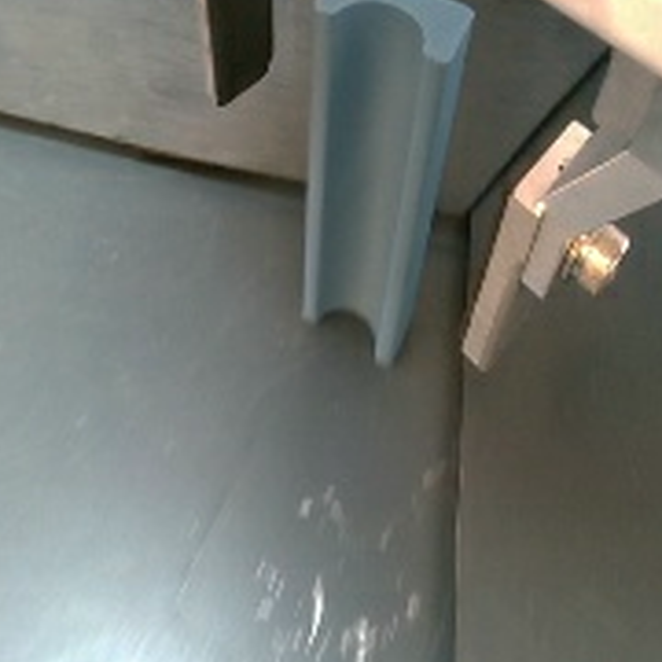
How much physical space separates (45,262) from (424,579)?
174 mm

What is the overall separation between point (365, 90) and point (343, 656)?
0.413ft

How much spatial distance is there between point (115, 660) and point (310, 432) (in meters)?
0.081

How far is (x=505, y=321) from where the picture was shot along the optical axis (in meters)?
0.124

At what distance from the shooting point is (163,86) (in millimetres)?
252

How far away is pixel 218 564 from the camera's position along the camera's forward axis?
18.2 cm

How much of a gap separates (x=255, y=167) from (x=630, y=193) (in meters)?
0.184

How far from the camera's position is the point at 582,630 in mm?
145

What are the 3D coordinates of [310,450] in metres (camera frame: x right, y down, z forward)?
(-0.007, 0.031, 0.203)

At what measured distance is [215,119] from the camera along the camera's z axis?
0.252m

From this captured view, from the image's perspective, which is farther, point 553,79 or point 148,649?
point 553,79

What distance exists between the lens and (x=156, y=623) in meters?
0.173

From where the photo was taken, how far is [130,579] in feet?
0.585

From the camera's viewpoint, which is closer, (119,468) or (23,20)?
(119,468)

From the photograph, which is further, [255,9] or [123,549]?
[123,549]

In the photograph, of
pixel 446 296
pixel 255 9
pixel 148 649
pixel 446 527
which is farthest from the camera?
pixel 446 296

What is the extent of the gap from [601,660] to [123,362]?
167mm

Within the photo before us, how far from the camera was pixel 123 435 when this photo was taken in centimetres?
20.0

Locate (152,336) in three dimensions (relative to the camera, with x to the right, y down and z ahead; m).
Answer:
(-0.069, 0.002, 0.220)

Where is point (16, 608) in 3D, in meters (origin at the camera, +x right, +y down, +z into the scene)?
(-0.095, 0.063, 0.171)

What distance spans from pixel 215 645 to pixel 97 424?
7.2 centimetres

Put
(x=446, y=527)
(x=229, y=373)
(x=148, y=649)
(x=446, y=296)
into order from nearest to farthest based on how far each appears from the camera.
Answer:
(x=148, y=649) → (x=446, y=527) → (x=229, y=373) → (x=446, y=296)

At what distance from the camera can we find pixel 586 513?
6.18 inches
